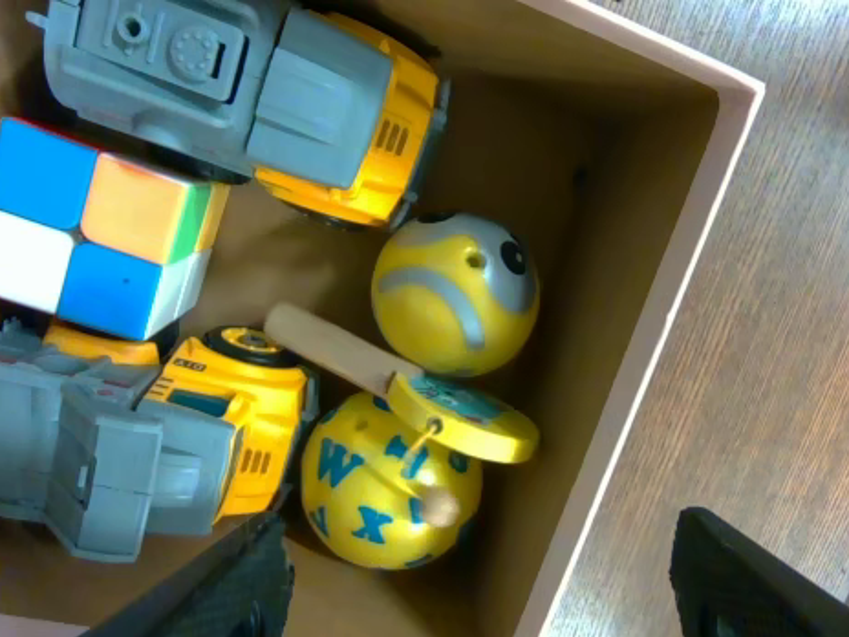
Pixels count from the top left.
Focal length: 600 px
Prompt: How far to the left or right of where the gripper is pointing is the colour cube seen at x=96, y=226?
Options: right 11.0 centimeters | left 11.0 centimeters
Response: left 11.0 centimeters

Prompt: For a straight-on approach to the box seen at x=548, y=83, what lateral and vertical repositioning does the gripper need first?
Options: right 2.0 centimeters, down 6.0 centimeters | right 2.0 centimeters, up 6.0 centimeters
Response: right 2.0 centimeters, up 6.0 centimeters

Prompt: What is the distance between the camera and the colour cube seen at x=96, y=226?
Options: 32.0 centimeters | 16.6 centimeters | 8.6 centimeters
Response: 16.6 centimeters

Prompt: Give the distance from the end effector fingertips to the yellow ball seen at x=368, y=506.
Options: 35.3 centimeters | 18.9 centimeters | 10.1 centimeters | 5.4 centimeters
Response: 10.1 centimeters

Prompt: How far off is the box seen at x=548, y=83 from whoever took this picture?
Options: 33.1 centimeters | 18.9 centimeters
Response: 18.9 centimeters

Prompt: wrist cam: the colour cube seen at x=96, y=226 above or below the jaws' center line, how far
Options: down 2.6 centimeters | up 2.6 centimeters
Response: up 2.6 centimeters

